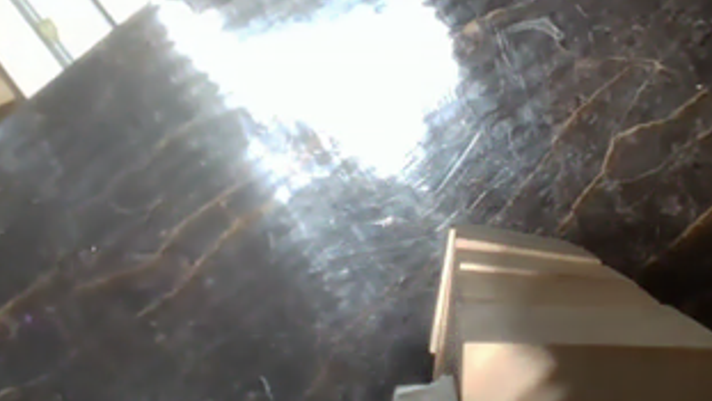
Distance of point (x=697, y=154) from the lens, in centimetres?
Close to 42.4 centimetres.
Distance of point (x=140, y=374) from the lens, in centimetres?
Close to 44.2 centimetres.
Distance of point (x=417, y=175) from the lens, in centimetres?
Close to 43.2 centimetres.
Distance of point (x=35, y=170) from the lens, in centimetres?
Close to 44.2 centimetres.
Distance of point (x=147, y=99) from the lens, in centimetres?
Close to 43.8 centimetres.
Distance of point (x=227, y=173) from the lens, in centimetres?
Close to 43.7 centimetres.
